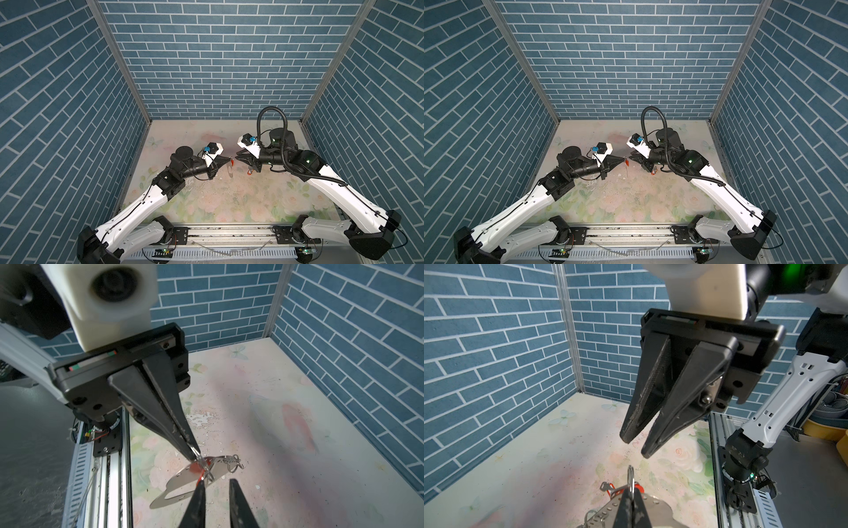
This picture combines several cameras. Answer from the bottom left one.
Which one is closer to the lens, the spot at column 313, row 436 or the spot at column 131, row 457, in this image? the spot at column 131, row 457
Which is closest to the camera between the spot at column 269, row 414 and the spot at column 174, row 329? the spot at column 174, row 329
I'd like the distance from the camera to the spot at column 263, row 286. roughly 64.7 cm
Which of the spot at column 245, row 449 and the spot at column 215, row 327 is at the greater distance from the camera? the spot at column 215, row 327
